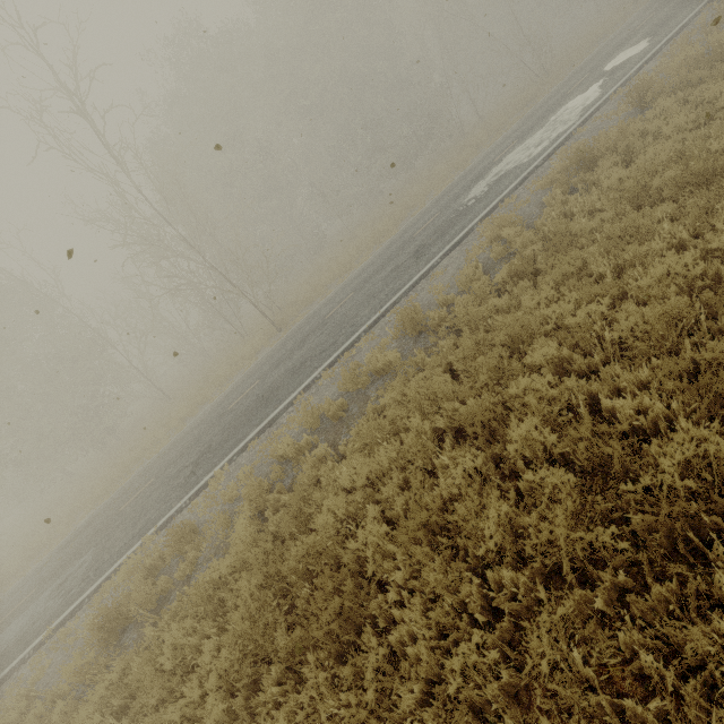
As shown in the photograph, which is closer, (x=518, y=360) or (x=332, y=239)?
(x=518, y=360)

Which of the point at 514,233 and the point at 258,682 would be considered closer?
the point at 258,682

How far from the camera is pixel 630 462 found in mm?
3518

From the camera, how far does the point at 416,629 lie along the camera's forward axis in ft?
11.2

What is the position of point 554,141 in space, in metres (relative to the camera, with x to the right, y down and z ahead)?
(6.57, -7.50, 12.34)

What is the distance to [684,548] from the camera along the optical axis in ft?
9.37

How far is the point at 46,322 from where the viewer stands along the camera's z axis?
25047 millimetres

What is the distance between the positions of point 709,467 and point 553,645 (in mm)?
1959

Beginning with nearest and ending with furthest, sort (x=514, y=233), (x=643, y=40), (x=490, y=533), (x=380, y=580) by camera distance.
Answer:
(x=490, y=533), (x=380, y=580), (x=514, y=233), (x=643, y=40)

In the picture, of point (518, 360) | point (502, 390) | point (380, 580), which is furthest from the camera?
point (518, 360)

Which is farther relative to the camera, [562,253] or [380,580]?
[562,253]

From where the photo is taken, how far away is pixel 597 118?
11625 millimetres

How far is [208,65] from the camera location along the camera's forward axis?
24859 mm

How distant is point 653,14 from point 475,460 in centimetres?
2478

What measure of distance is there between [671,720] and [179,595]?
713cm

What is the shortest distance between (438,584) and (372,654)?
0.87 metres

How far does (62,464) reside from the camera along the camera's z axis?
24.3 metres

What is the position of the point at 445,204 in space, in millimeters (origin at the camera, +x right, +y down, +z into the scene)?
(3557, -6750, 15484)

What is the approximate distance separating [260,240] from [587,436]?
34.4 metres

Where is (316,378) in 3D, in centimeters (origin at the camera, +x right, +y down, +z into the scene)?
(-132, 47, 1041)

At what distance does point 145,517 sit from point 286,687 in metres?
8.69

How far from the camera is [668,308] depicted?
13.5ft

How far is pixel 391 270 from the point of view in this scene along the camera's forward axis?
43.0ft
